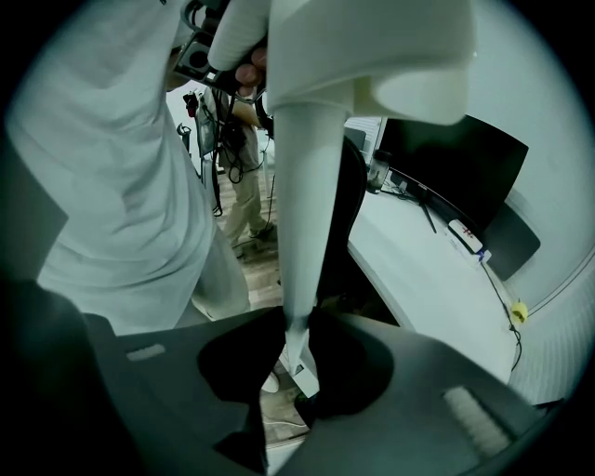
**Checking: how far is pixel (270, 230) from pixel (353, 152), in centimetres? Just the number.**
138

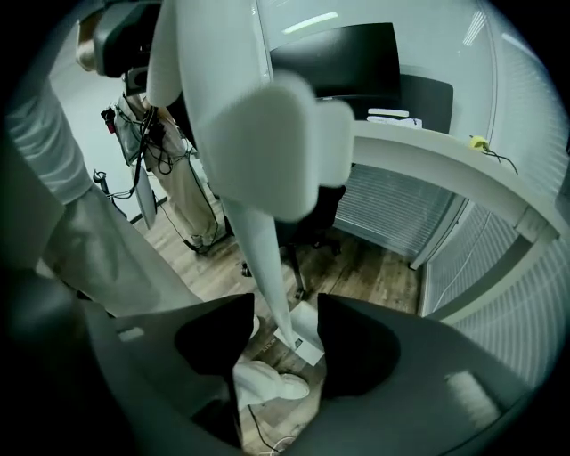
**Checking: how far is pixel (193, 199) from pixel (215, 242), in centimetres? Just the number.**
41

